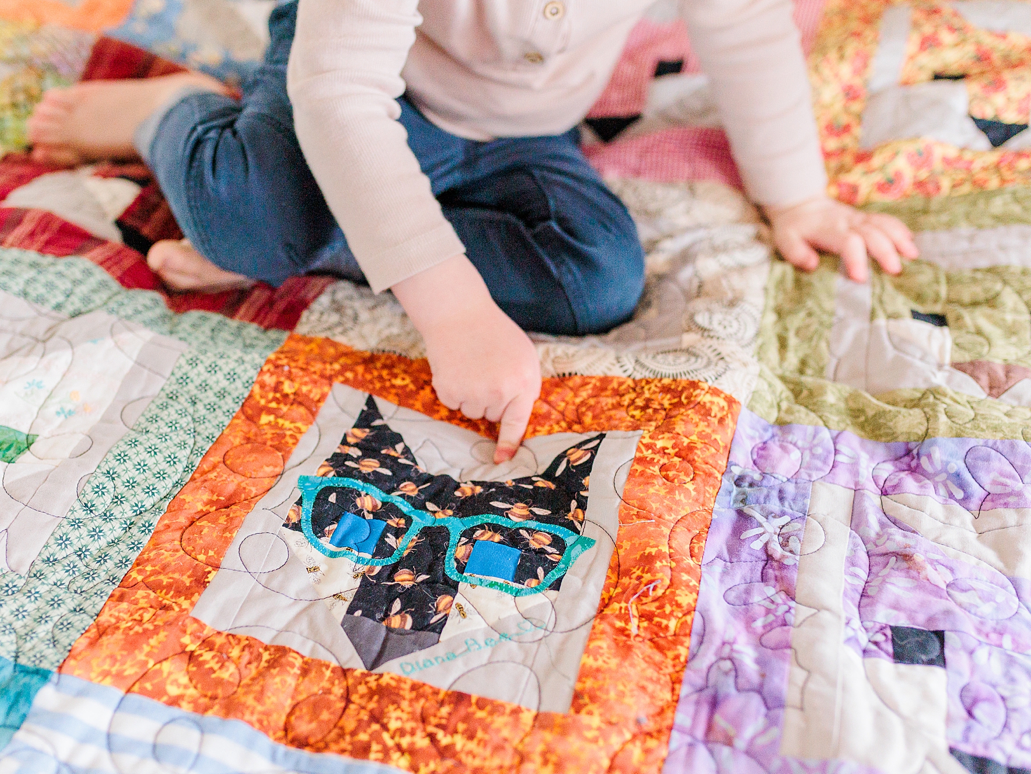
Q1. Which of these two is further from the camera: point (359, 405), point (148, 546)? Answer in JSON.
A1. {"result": "point (359, 405)"}

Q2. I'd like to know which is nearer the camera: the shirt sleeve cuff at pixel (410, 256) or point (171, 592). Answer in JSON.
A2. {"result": "point (171, 592)"}

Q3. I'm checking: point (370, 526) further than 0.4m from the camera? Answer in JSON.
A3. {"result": true}

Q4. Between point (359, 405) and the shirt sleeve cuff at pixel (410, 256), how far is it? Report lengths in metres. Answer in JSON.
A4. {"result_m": 0.103}

